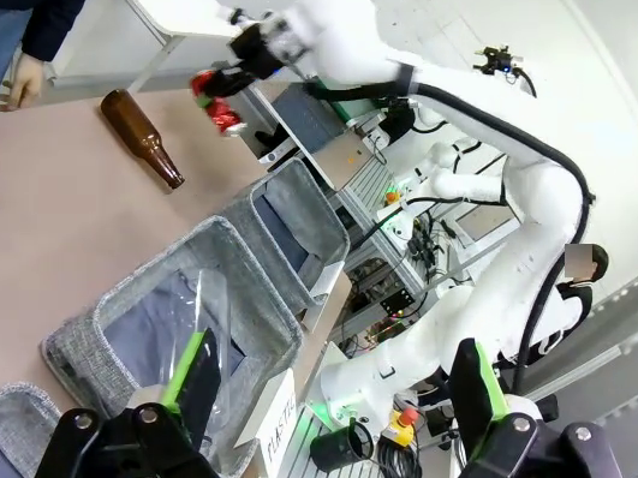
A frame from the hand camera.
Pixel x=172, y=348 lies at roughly 0.514 m from the camera.
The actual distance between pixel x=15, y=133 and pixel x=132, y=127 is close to 0.202 m.
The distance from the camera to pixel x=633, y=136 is 2.332 m.
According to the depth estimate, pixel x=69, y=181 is 0.549 m from the camera.
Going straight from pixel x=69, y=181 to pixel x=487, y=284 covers 0.687 m.
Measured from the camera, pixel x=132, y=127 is 0.662 m away.
